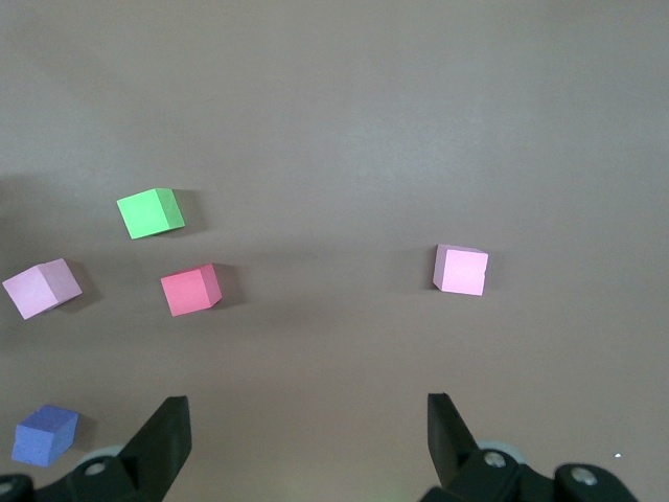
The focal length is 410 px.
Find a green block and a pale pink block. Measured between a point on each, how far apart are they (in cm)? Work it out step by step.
Green block: pixel (150, 213), depth ≈ 56.8 cm
Pale pink block: pixel (458, 266), depth ≈ 57.2 cm
Gap across the image ≈ 44.2 cm
Depth gap = 57.2 - 56.8 = 0.4 cm
Straight-line distance = sqrt(gap across the image^2 + depth gap^2) = sqrt(44.2^2 + 0.4^2) = 44.2 cm
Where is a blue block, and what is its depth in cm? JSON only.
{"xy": [45, 434], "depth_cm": 62.3}
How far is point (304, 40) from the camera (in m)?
0.59
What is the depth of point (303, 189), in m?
0.62
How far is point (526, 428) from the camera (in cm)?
67.7
